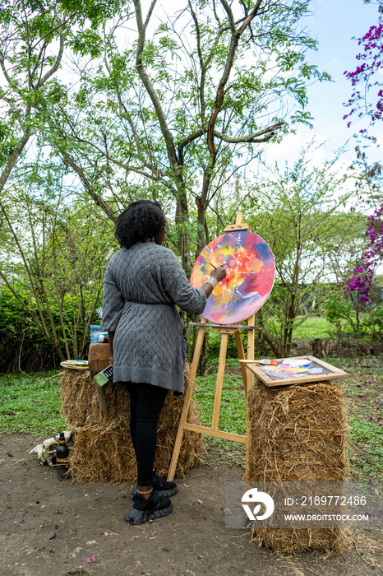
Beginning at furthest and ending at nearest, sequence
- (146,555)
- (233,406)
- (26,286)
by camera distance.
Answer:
(26,286), (233,406), (146,555)

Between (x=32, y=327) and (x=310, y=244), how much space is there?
13.0 feet

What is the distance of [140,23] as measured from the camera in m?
4.29

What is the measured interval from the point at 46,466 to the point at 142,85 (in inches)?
149

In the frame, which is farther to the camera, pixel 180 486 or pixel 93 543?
pixel 180 486

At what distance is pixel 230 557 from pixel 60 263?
399 centimetres

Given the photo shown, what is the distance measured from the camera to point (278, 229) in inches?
220

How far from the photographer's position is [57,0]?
439 centimetres

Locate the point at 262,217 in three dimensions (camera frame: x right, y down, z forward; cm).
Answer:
(100, -99, 570)

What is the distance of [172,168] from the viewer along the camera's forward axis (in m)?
4.37

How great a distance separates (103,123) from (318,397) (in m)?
3.56

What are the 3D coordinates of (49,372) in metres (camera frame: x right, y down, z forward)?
(-2.04, 1.21, 5.82)

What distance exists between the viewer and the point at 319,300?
20.7 ft

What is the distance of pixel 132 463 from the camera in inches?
99.0

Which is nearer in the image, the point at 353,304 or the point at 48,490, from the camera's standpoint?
the point at 48,490

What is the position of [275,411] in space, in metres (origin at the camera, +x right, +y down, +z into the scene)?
(0.37, 0.54, 1.77)

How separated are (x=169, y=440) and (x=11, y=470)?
3.80 feet

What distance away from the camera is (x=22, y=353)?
580cm

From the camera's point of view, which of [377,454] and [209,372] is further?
[209,372]

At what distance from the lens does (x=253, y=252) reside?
2.58 meters

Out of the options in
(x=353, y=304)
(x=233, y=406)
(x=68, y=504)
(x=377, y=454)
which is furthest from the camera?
(x=353, y=304)

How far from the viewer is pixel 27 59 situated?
4.75m

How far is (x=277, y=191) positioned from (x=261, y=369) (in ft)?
13.1
